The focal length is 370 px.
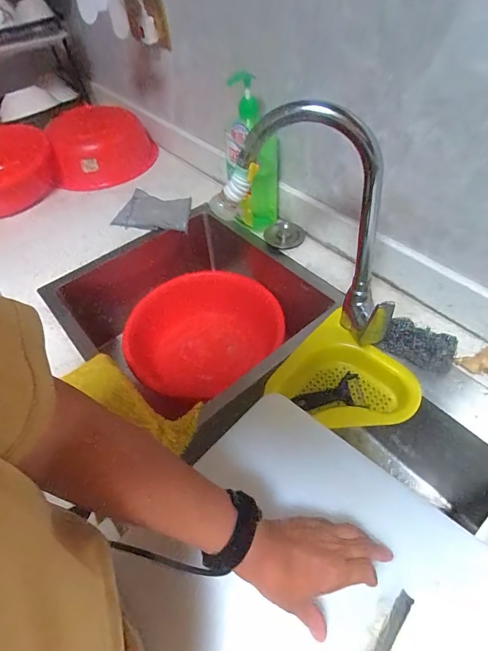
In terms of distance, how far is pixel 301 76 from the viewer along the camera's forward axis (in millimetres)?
792

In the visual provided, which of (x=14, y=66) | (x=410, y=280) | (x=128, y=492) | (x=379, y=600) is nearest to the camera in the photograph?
(x=128, y=492)

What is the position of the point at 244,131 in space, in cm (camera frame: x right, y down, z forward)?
(0.1, -35.4, 67.9)

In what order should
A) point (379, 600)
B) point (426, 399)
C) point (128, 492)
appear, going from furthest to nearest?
point (426, 399), point (379, 600), point (128, 492)

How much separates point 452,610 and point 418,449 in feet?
0.936

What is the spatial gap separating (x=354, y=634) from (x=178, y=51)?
1.110m

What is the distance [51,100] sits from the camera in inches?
49.49

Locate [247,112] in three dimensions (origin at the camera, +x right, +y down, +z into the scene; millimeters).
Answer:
(8, -420, 735)

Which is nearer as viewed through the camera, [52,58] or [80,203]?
[80,203]

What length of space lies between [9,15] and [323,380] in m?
1.386

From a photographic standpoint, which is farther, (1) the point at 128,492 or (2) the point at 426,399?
(2) the point at 426,399

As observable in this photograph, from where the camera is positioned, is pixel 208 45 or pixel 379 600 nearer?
pixel 379 600

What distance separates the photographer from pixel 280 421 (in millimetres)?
519

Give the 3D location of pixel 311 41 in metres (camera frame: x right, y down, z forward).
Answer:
(0.123, -0.516, 0.675)

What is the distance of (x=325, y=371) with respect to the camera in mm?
631

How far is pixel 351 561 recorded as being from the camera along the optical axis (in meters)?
0.371

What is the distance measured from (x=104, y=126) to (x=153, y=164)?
264mm

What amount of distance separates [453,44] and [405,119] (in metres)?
0.100

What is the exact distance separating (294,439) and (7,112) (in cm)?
140.4

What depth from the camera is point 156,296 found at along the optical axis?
90.8 cm

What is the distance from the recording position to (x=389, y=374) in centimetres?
57.4

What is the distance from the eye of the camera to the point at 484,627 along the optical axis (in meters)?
0.378

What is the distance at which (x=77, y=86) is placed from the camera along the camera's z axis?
1.274 metres
